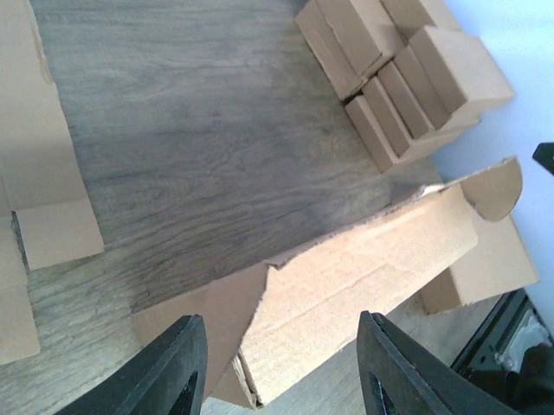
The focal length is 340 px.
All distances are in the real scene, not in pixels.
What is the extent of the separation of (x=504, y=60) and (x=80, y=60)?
0.68 metres

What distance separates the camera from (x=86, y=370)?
0.887 ft

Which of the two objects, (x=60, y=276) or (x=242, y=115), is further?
(x=242, y=115)

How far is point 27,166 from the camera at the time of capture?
11.85 inches

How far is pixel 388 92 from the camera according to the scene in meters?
0.56

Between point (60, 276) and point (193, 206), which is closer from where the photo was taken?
point (60, 276)

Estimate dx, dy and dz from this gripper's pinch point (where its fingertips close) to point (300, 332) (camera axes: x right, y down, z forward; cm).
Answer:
(1.0, 2.9, 8.1)

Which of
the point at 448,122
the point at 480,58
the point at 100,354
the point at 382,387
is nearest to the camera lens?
the point at 382,387

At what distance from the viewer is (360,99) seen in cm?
57.6

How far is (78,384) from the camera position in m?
0.26

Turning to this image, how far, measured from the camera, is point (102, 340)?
0.28m

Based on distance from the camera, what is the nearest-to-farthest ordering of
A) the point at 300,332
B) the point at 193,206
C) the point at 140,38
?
the point at 300,332 < the point at 193,206 < the point at 140,38

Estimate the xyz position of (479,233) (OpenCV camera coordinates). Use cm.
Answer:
(32.7, 3.7, 55.3)

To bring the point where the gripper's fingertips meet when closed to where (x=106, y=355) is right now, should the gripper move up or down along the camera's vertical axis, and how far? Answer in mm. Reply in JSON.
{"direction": "down", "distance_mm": 87}

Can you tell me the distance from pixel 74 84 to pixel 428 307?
0.55 metres

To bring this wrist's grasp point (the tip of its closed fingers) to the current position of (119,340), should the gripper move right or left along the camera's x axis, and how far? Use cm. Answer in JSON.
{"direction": "left", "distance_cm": 13.9}

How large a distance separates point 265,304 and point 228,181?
0.859 ft

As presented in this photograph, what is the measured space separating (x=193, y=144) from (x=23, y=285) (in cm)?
22.0

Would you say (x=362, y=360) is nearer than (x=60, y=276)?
Yes

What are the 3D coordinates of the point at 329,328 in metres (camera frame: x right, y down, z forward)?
(0.027, 0.065, 0.186)

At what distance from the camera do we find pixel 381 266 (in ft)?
0.72

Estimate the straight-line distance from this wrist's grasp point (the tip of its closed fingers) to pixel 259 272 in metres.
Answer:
0.03

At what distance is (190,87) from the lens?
43.6cm

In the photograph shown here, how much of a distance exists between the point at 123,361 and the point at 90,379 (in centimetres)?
2.6

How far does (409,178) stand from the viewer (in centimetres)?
62.1

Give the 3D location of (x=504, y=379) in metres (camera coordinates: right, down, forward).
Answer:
(0.295, 0.222, 0.442)

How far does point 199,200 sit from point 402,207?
0.737 feet
